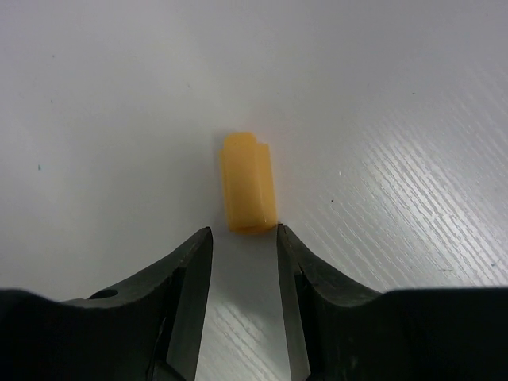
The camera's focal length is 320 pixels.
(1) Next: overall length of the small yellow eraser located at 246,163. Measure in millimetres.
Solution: Approximately 46 mm
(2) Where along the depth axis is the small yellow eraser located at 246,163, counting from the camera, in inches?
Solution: Approximately 5.5 in
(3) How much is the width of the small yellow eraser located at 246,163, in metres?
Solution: Approximately 0.023 m
